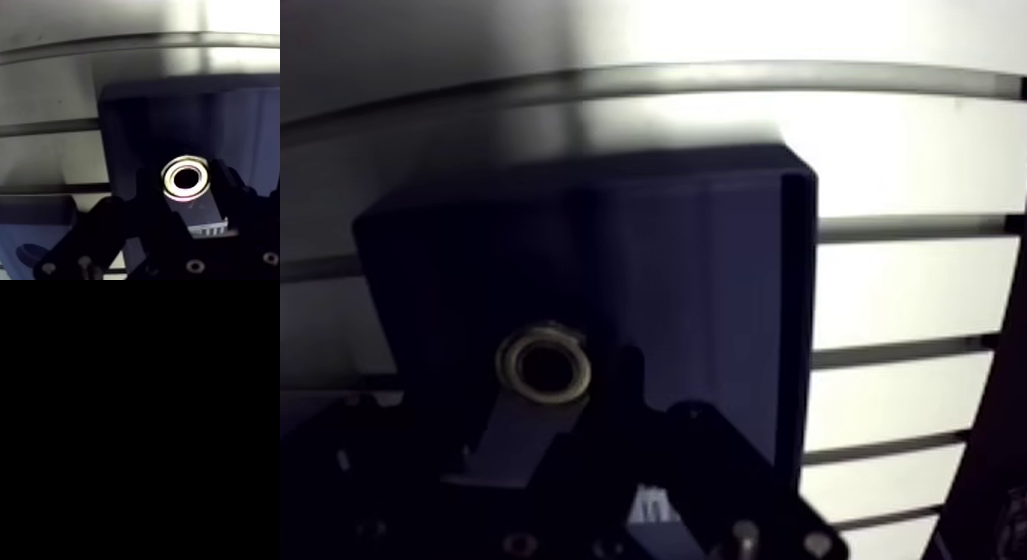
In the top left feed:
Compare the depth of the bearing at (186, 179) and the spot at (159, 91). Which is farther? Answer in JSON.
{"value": "bearing at (186, 179)"}
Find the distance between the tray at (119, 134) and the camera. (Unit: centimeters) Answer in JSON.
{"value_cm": 17.8}
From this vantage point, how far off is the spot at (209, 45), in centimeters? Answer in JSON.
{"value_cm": 16.2}
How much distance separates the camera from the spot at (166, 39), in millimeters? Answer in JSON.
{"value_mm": 162}
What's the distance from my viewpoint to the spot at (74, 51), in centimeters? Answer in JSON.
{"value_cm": 16.3}
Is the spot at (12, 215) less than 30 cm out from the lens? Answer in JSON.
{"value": true}
